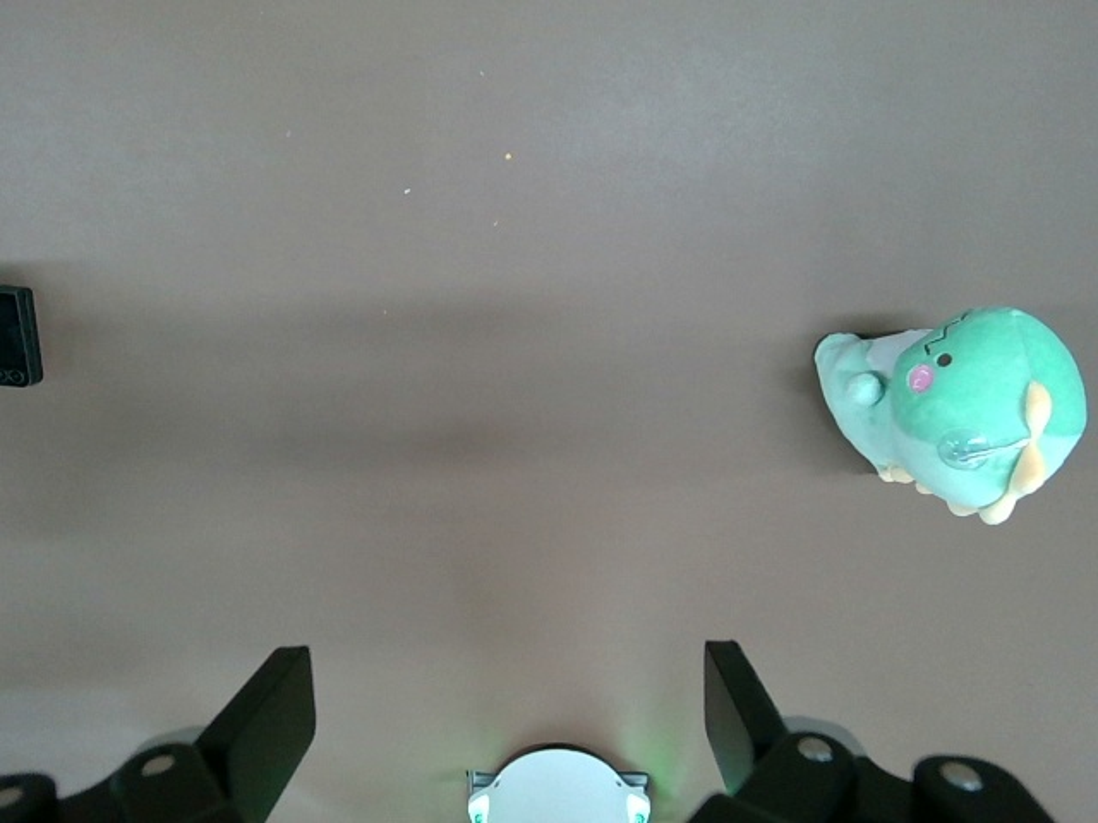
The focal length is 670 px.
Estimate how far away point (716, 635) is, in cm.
62.9
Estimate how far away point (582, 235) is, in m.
0.522
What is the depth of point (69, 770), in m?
0.696
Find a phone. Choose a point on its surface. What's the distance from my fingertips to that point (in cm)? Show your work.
Where the fingertips would meet: at (509, 655), depth ≈ 16.4 cm
Phone: at (14, 336), depth ≈ 53.9 cm
Forward = object depth - fingertip depth = 53.9 - 16.4 = 37.5 cm
Right of the fingertips ≈ -43.1 cm
Down from the fingertips ≈ -12.3 cm
Total distance = √(forward² + right² + down²) = √(37.5² + (-43.1)² + (-12.3)²) = 58.4 cm
